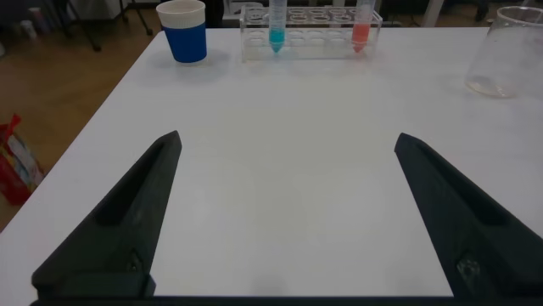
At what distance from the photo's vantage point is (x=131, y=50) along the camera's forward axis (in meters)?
2.254

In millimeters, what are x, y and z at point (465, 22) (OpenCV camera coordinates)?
(1987, -1297, 2714)

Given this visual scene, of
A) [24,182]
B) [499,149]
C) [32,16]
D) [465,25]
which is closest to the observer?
[499,149]

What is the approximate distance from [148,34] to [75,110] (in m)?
1.211

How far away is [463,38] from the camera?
57.5 centimetres

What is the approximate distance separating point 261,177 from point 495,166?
26.6 centimetres

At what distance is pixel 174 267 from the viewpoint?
22.8 centimetres

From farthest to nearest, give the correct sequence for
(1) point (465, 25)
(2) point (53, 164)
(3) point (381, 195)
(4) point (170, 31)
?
1. (1) point (465, 25)
2. (2) point (53, 164)
3. (4) point (170, 31)
4. (3) point (381, 195)

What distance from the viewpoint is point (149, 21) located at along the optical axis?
2803mm

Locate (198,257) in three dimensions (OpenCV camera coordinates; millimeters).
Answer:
(-59, 90, 235)

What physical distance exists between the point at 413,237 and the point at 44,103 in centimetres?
213.8

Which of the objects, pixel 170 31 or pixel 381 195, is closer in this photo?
pixel 381 195

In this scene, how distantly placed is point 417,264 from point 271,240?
0.409 feet

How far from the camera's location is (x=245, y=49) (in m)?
0.503

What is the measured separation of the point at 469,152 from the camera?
12.77 inches

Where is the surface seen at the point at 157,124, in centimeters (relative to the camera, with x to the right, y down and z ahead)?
(-14.6, -3.7, 36.4)

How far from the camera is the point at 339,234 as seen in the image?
24.9 centimetres

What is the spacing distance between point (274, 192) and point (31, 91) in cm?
222.6

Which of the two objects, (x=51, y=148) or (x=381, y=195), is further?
(x=51, y=148)

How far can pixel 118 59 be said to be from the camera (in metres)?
2.147

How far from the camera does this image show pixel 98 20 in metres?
2.732

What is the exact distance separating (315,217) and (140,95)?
1.044 feet

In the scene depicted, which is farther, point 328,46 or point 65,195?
point 328,46
